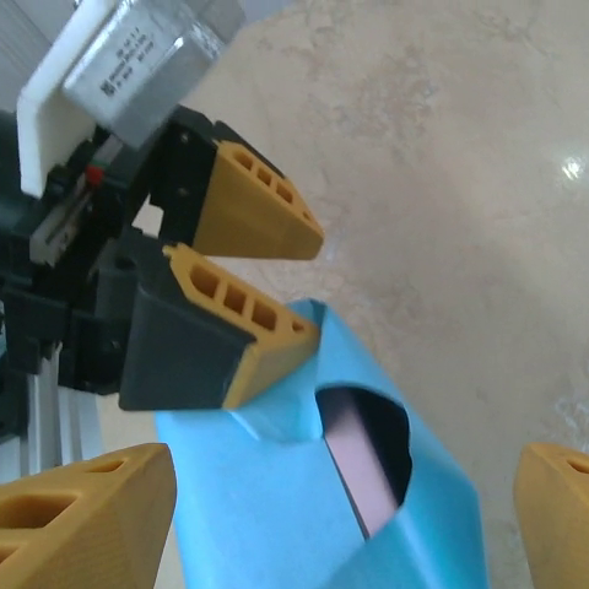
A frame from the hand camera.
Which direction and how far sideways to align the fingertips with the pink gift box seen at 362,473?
right: 6 millimetres
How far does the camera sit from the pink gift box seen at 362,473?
approximately 159 millimetres
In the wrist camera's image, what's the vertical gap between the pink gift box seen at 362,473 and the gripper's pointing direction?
down: 52 millimetres
